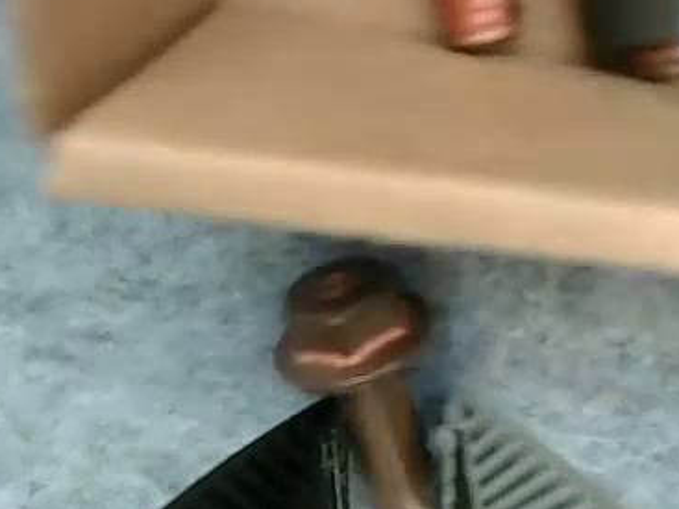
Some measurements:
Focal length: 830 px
[INFO] the box wall at (539, 186) depth estimate: 53 mm
[INFO] the bare copper bolt at (356, 337) depth estimate: 100 mm
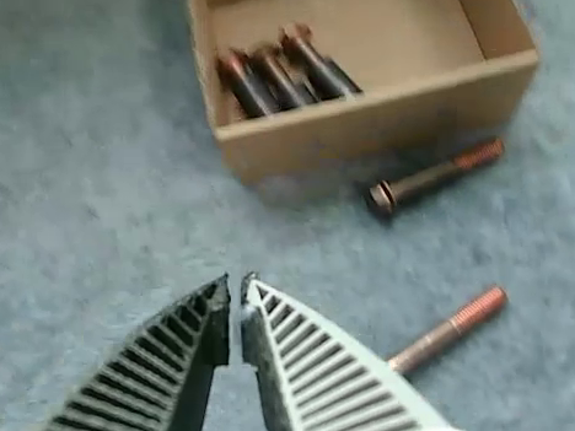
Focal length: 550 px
[INFO] pixel (409, 116) depth estimate: 272 mm
[INFO] the box at (383, 116) depth estimate: 267 mm
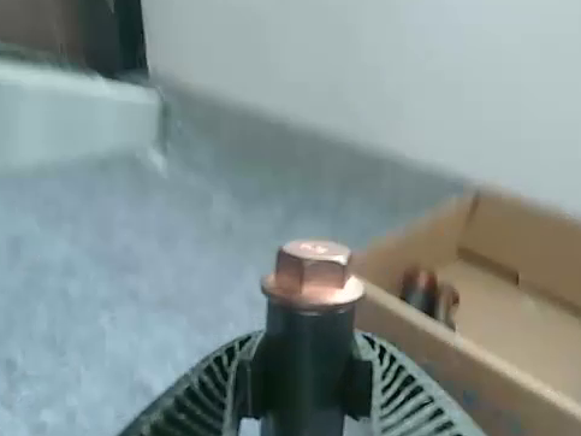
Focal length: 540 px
[INFO] the sleeved bolt at (308, 364) depth estimate: 104 mm
[INFO] pixel (69, 21) depth estimate: 688 mm
